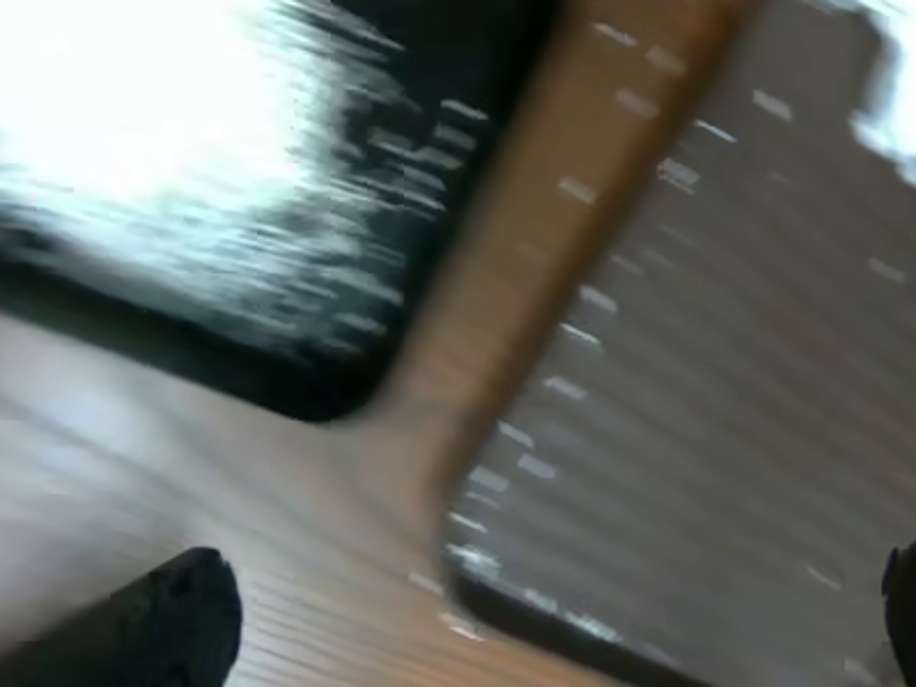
What translation, sideways and vertical only, points the jaws at the black tray @ (467,28)? Answer: left by 3.4 cm, up by 4.7 cm
So how far away from us is the black tray @ (467,28) in this picture? Answer: about 28.3 cm
